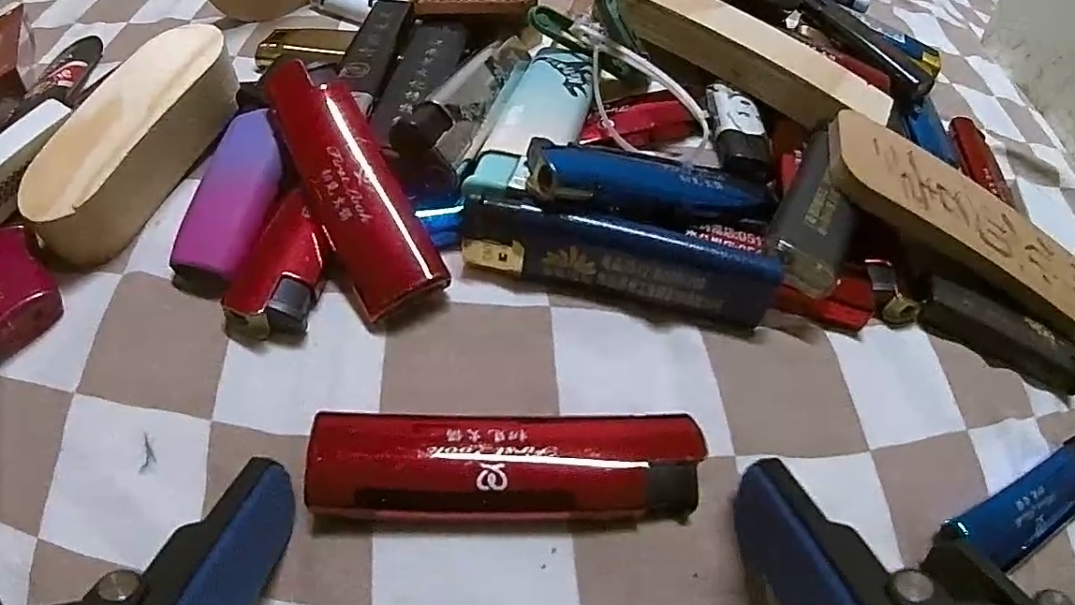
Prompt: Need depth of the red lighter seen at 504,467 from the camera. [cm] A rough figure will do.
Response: 10 cm

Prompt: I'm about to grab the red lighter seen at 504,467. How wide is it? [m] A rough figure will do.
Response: 0.02 m

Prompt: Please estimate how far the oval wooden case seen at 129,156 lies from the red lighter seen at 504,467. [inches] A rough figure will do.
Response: 5 in

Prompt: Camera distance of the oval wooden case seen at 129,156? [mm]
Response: 128 mm

